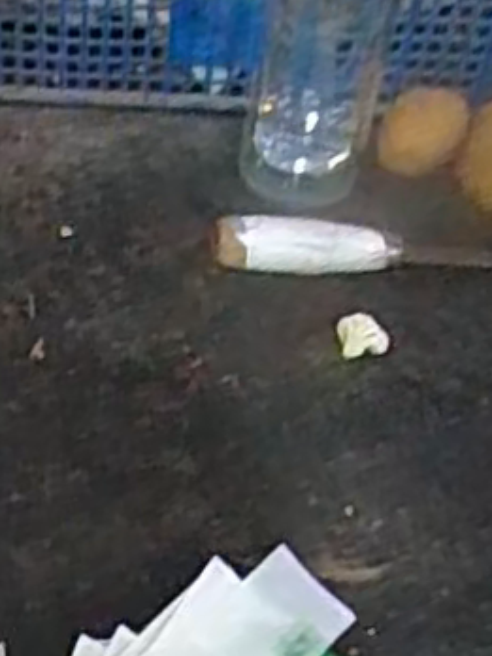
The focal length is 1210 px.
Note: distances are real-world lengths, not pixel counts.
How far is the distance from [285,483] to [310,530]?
0.083 ft

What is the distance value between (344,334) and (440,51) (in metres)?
0.180

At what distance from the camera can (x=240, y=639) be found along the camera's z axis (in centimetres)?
45.0

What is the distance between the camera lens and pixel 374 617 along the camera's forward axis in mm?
476

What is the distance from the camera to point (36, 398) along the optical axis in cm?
53.4

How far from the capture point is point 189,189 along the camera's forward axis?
0.643m

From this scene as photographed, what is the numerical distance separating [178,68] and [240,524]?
0.277m

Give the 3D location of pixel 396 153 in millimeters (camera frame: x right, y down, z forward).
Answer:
(79, -91, 645)

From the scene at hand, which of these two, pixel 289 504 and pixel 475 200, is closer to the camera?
pixel 289 504

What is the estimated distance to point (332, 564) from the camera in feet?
1.608

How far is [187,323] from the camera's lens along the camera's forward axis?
57.4cm

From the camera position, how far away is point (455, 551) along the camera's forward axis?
0.502 m

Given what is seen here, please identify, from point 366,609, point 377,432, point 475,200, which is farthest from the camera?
point 475,200

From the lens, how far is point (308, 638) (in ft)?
1.509

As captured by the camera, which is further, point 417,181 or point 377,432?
point 417,181

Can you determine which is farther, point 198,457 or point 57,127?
point 57,127

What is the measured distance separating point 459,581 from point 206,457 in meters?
0.116

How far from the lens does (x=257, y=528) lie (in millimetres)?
498

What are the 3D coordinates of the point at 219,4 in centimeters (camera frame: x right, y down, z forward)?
(-1.4, -16.6, 63.0)

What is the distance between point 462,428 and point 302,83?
0.209 metres

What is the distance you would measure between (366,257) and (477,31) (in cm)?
14.7

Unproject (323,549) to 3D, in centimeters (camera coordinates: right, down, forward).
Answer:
(3.1, 9.0, 49.4)

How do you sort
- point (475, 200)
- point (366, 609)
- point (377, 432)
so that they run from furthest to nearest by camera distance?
1. point (475, 200)
2. point (377, 432)
3. point (366, 609)
